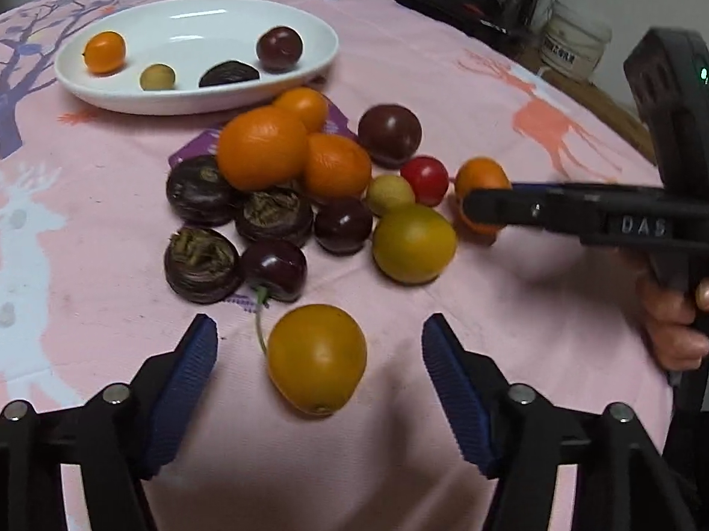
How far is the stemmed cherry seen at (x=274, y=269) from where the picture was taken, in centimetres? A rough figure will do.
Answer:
15 centimetres
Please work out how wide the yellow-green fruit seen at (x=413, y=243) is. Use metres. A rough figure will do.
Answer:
0.04 metres
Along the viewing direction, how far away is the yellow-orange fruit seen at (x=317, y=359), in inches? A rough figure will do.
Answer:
5 inches
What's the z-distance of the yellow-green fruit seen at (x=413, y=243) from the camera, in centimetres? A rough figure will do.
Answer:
16 centimetres
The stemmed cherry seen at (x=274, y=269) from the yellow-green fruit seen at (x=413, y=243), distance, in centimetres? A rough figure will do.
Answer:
6 centimetres
